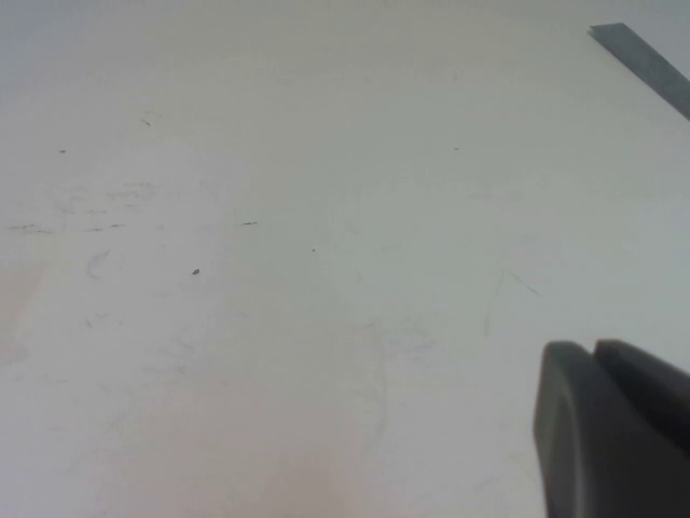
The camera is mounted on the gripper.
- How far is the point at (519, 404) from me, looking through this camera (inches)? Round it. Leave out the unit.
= 11
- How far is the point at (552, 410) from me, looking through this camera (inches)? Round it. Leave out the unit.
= 4
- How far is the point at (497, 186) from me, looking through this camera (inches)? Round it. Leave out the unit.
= 15
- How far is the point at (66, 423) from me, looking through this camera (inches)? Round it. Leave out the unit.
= 11
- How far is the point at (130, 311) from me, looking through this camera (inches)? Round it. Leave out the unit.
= 13
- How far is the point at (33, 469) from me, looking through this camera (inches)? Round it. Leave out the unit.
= 11
